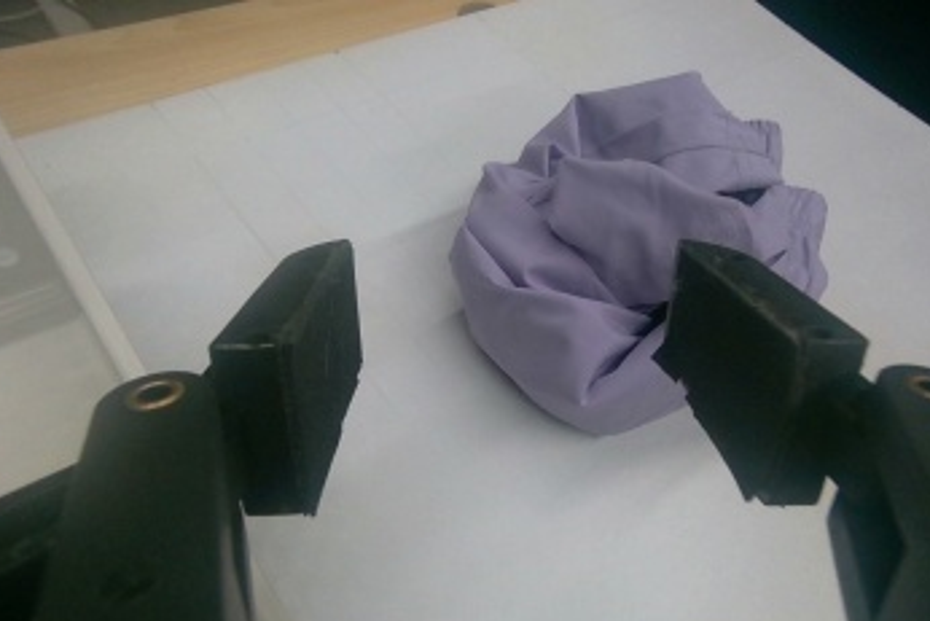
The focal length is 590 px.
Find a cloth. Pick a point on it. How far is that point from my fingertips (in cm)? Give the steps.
Where the fingertips would meet: pixel (510, 297), depth ~ 10.8 cm
Cloth: pixel (641, 288), depth ~ 23.8 cm
Forward = object depth - fingertip depth = 23.8 - 10.8 = 13.0 cm
Right of the fingertips ~ 5.9 cm
Down from the fingertips ~ -0.9 cm
Distance = sqrt(forward**2 + right**2 + down**2) = sqrt(13.0**2 + 5.9**2 + (-0.9)**2) = 14.3 cm
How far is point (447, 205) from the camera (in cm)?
32.8
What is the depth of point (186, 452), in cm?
6.4
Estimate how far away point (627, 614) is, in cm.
23.0
